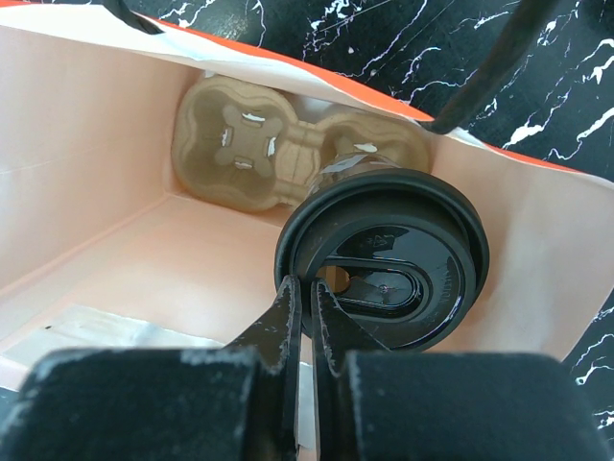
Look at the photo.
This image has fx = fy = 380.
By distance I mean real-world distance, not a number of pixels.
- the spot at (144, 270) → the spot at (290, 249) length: 112 mm.
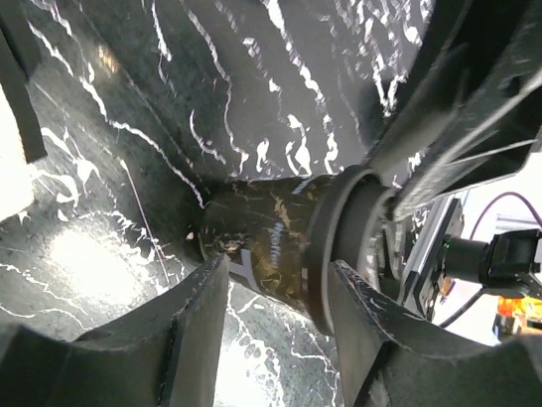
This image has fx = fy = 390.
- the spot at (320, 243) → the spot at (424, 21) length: 416 mm.
